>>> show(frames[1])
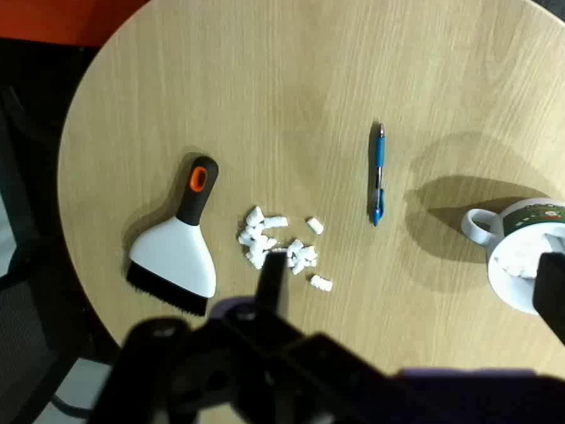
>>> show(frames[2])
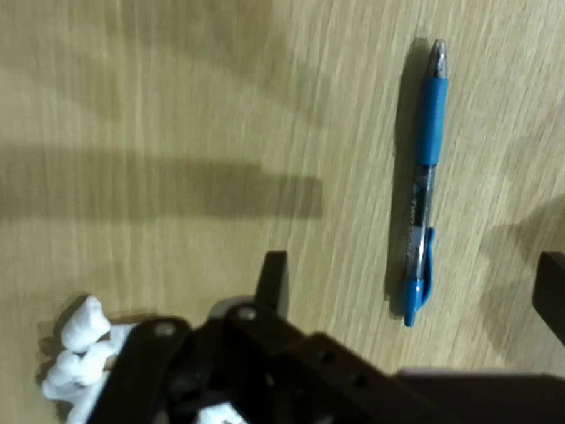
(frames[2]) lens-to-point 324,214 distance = 9 inches.
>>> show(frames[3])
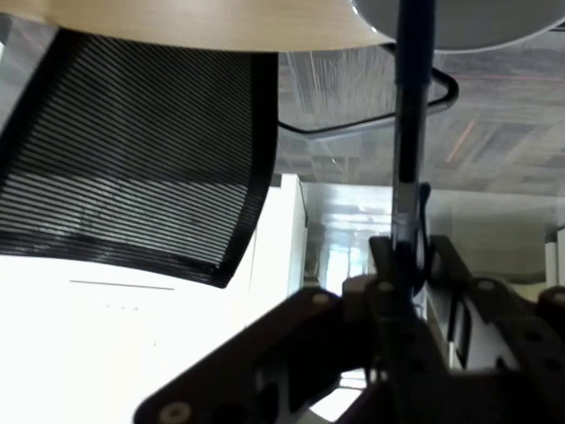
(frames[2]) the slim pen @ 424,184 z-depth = 8 inches.
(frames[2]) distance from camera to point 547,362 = 9 inches.
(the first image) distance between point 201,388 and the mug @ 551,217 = 18 inches.
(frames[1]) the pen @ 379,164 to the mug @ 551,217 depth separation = 4 inches.
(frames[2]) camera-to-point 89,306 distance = 10 inches.
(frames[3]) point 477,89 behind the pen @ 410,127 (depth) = 71 inches.
